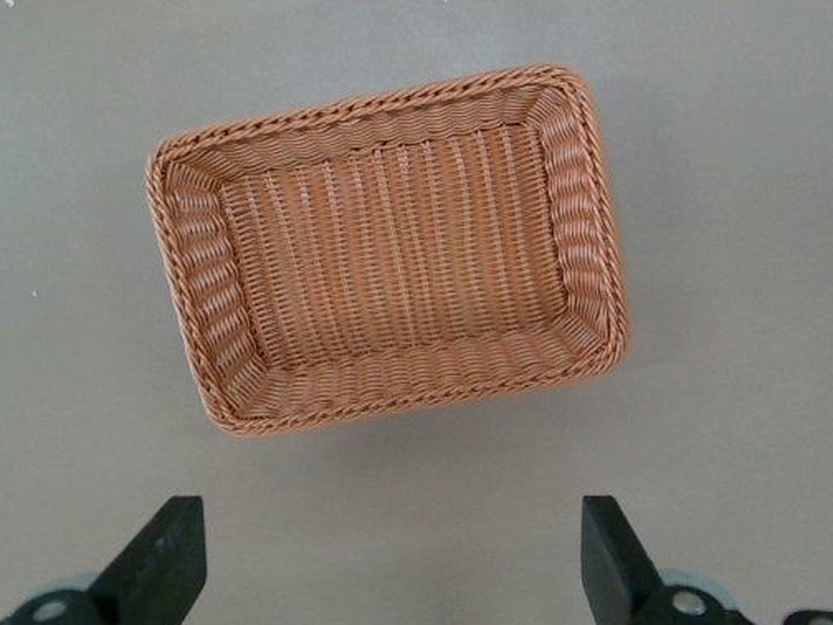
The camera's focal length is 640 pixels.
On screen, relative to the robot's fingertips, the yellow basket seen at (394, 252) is higher.
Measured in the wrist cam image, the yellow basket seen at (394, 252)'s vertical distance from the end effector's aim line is 4.3 centimetres up.
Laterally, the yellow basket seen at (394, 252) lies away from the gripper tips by 2.5 centimetres to the left.
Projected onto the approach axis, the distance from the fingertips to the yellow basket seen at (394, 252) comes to 38.2 centimetres.
